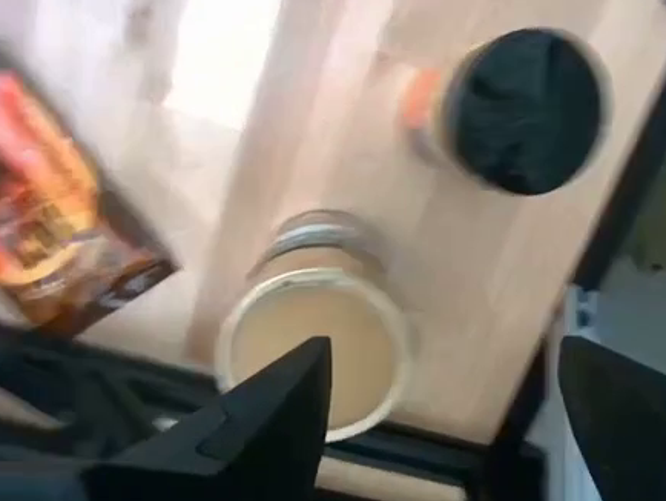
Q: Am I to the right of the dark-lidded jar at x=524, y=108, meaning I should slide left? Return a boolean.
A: False
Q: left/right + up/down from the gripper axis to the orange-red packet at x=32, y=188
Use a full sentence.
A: For the TCP to aim directly at the orange-red packet at x=32, y=188, the required in-plane correction is 17.1 cm to the left and 1.7 cm up.
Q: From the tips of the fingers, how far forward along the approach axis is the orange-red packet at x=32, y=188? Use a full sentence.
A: The fingertips would draw level with the orange-red packet at x=32, y=188 after a forward move of 12.1 cm.
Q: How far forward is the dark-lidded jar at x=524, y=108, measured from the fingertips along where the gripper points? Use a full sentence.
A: The fingertips would draw level with the dark-lidded jar at x=524, y=108 after a forward move of 4.4 cm.
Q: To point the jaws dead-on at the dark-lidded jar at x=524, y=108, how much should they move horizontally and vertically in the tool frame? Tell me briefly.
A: Move 2.4 cm to the right and 5.2 cm up.
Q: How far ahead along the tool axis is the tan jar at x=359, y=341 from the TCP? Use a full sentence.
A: Counting only the direction the gripper points, the tan jar at x=359, y=341 is ahead of the jaw tips by 3.8 cm.
